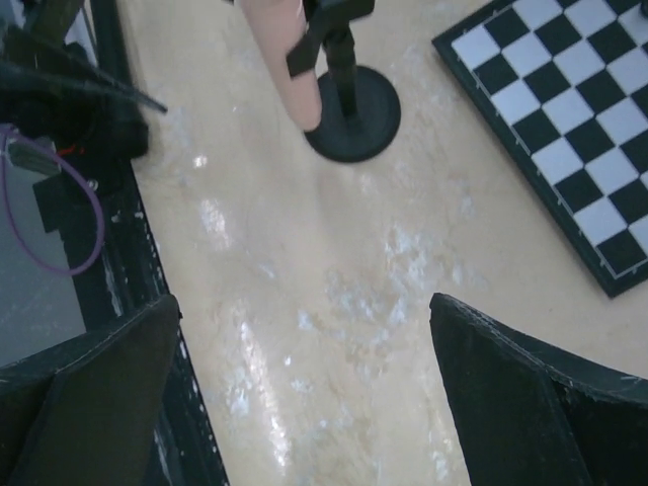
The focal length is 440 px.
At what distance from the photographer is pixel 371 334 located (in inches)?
18.64

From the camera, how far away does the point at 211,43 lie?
0.524 meters

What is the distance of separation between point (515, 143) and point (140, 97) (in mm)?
355

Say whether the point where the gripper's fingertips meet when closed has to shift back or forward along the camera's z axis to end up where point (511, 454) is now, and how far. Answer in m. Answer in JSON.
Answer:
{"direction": "back", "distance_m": 0.058}

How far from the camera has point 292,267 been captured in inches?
19.30

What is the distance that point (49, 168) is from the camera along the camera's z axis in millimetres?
530

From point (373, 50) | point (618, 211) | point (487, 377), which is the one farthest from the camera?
point (373, 50)

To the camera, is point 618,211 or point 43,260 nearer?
point 618,211

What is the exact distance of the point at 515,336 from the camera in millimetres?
103

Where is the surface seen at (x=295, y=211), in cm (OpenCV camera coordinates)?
(-3.3, -3.6, 49.5)

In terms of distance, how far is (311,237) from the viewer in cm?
49.0

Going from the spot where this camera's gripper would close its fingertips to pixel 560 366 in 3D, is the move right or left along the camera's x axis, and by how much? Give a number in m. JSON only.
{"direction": "right", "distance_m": 0.053}

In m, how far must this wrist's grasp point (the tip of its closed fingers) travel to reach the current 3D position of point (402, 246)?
0.343

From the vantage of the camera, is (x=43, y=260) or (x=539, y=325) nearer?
(x=539, y=325)

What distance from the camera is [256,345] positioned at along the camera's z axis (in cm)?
48.8

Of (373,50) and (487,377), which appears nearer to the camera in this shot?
(487,377)

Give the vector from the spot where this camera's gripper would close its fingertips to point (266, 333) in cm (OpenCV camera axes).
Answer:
(-5.6, 7.3, 34.0)

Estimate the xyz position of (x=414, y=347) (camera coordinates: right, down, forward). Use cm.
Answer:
(9.5, 11.1, 46.7)

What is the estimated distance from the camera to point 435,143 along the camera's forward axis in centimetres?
48.1

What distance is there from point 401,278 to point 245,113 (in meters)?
0.260

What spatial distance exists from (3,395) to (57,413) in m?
0.013

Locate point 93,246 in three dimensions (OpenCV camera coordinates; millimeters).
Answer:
(-277, 4, 515)

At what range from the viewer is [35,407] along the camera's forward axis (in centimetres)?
6.9

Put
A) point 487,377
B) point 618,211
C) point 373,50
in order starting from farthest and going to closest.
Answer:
point 373,50 → point 618,211 → point 487,377

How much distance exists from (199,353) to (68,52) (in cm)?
34.4

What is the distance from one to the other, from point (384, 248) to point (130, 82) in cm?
35.9

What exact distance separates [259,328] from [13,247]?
33.0 cm
